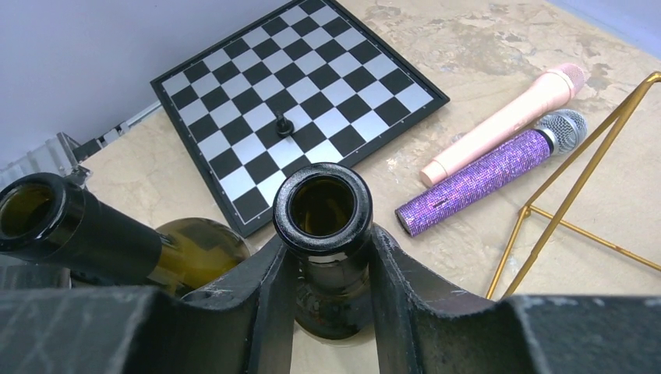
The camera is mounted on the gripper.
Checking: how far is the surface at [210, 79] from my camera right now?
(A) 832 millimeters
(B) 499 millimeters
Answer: B
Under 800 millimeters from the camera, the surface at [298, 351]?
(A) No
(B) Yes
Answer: B
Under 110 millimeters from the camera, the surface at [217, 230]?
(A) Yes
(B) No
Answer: B
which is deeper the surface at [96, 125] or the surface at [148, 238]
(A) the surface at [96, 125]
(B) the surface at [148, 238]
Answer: A
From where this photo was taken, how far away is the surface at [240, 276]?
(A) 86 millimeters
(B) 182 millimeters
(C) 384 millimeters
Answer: A
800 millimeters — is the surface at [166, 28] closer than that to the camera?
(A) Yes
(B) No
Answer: A
